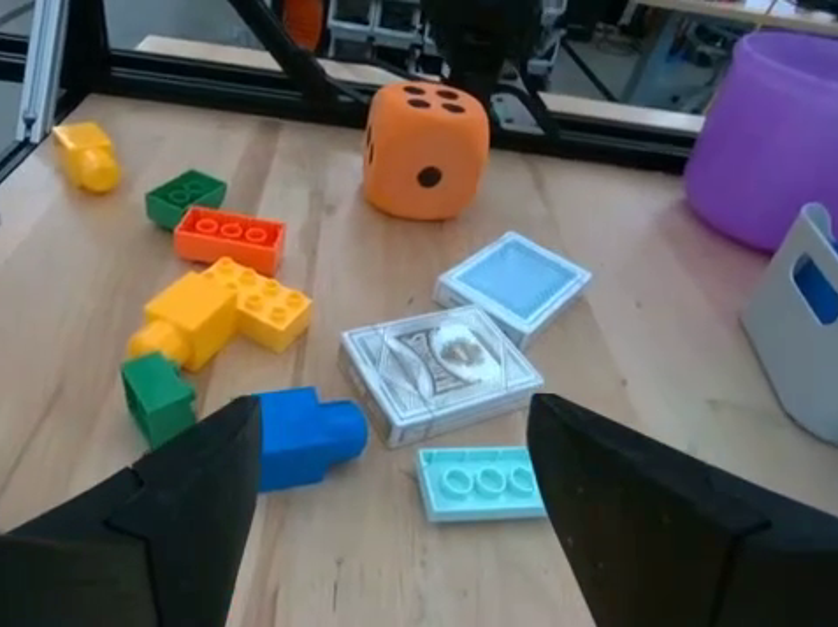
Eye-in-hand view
Is the orange die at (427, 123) less than 54mm wide from edge to edge?
[1] No [2] Yes
[1]
I need the green plastic two-stud brick at (192, 187) at the orange die. Do I move it left or right in the picture?
[1] left [2] right
[2]
